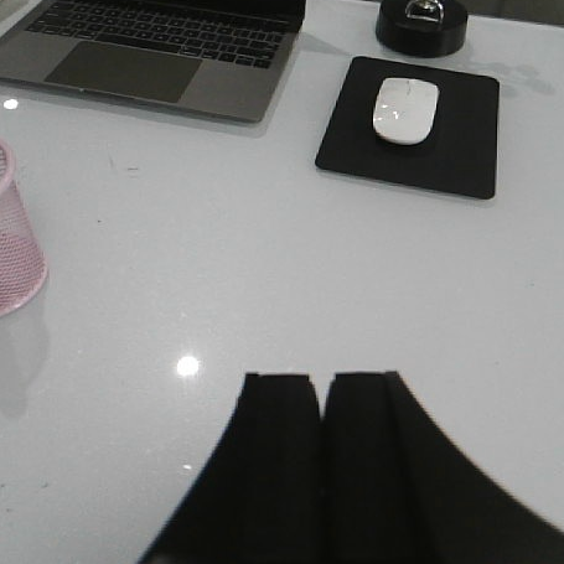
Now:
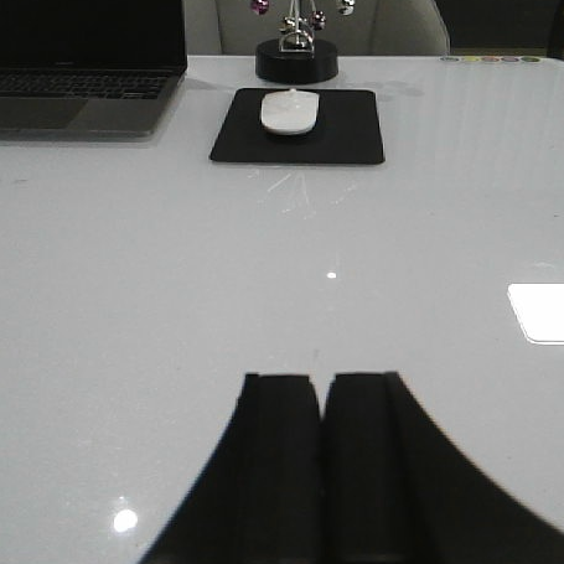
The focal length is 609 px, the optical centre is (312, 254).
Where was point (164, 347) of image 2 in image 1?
hidden
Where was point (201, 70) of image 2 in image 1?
[318, 20]
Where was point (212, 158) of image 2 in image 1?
[318, 163]
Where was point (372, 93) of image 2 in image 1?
[497, 83]
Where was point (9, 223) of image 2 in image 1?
[122, 227]
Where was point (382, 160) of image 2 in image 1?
[492, 194]
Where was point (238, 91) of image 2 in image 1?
[354, 60]
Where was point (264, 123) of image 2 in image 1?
[376, 126]
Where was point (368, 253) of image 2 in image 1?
[460, 327]
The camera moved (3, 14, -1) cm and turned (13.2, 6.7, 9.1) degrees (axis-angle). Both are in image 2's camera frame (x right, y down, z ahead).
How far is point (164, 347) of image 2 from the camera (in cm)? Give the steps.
Same point in image 1: hidden, so can't triangulate
Depth by eye ≈ 35.5 cm
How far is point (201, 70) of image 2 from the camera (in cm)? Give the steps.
Same point in image 1: (318, 20)
Lens distortion: small
With the camera's turn undone = (318, 20) rotated by (-13.2, -6.7, -9.1) degrees = (224, 176)
Parallax in y = 176 - 70 = 106 px
Pixels from centre = 176 - 254 = -78 px
Depth = (focal length · move down - pixels from centre · move ahead) / parallax = (609 · 14 - (-78) · (-1)) / 106 = (8526 - 78) / 106 = 8448 / 106 = 79.7 cm
